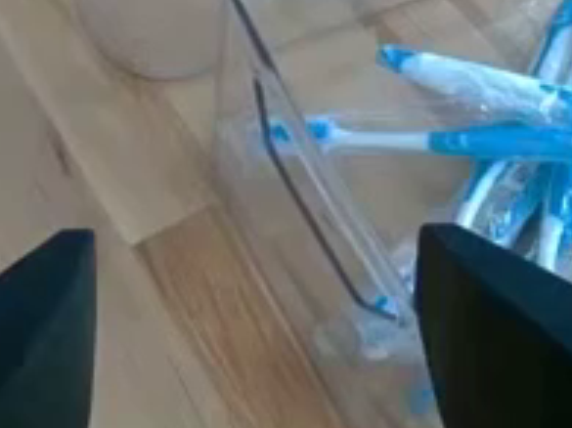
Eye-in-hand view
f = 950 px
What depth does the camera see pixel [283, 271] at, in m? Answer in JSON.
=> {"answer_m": 0.328}
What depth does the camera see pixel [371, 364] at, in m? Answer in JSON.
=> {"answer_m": 0.314}
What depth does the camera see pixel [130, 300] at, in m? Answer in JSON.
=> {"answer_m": 0.313}
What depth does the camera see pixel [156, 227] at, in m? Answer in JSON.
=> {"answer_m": 0.327}
